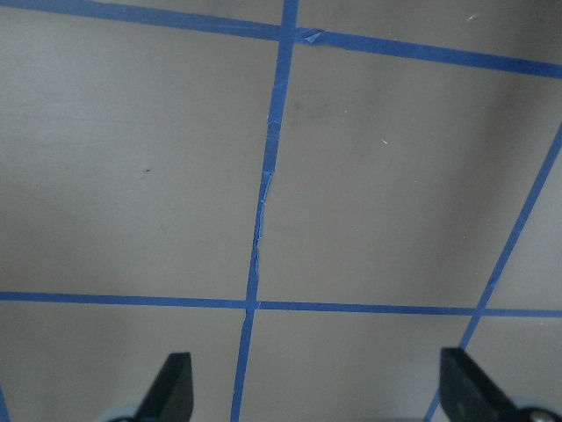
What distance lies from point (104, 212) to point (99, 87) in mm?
98

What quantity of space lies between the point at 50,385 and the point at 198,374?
146mm

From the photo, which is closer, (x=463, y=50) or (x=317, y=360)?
(x=463, y=50)

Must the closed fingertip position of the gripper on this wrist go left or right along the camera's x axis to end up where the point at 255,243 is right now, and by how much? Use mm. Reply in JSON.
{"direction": "left", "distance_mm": 35}

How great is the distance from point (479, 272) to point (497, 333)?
93 mm

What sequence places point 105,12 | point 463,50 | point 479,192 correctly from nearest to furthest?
1. point 105,12
2. point 463,50
3. point 479,192

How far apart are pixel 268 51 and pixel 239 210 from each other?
0.125 m

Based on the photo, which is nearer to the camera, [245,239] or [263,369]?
[245,239]

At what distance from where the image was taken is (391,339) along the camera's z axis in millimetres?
425

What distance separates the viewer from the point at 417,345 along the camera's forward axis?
433 millimetres

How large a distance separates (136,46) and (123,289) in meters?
0.205

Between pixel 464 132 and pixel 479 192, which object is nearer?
pixel 464 132

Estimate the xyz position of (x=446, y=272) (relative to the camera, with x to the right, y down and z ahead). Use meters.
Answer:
(0.157, 0.056, 0.388)

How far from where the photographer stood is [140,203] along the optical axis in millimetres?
322

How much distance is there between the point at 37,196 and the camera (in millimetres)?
310

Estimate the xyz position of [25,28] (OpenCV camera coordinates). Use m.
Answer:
(-0.163, -0.117, 0.256)

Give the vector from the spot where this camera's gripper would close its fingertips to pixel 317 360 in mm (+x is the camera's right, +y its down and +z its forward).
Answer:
(25, 98, 268)

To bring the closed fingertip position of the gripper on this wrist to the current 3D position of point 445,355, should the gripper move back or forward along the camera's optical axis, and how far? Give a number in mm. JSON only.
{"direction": "back", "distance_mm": 21}

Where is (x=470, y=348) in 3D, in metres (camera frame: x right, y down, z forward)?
(0.205, 0.148, 0.444)

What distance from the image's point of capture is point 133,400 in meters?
0.430

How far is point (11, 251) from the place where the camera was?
0.331 m

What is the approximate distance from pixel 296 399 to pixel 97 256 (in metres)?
0.267

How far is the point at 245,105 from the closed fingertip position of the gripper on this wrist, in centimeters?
19.4

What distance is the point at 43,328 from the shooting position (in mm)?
371

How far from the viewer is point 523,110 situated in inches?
12.50

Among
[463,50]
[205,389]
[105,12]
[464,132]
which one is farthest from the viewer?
[205,389]

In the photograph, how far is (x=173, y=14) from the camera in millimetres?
261
